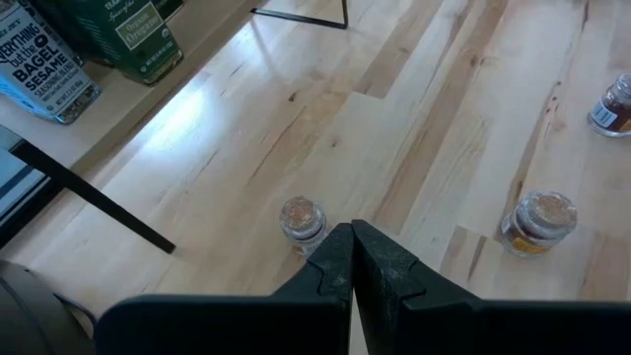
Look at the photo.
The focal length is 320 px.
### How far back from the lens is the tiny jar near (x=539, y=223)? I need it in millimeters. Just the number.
240

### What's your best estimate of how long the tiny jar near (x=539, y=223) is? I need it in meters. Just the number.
0.064

